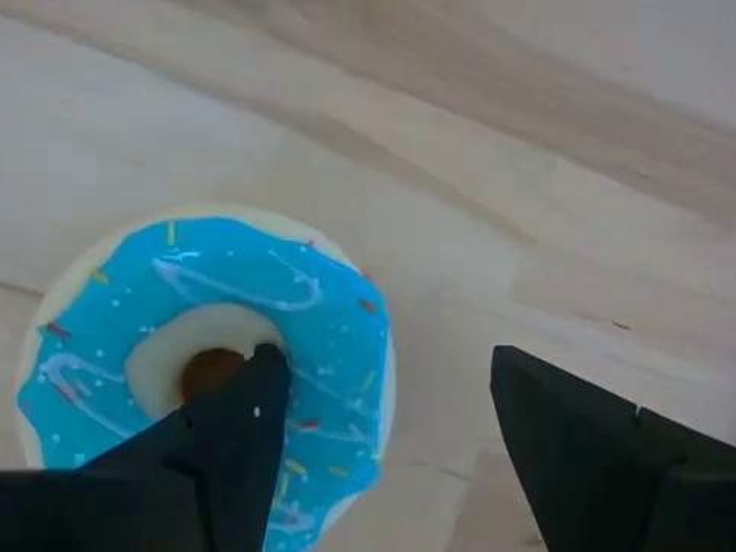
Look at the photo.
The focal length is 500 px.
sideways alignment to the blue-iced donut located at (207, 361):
4 centimeters left
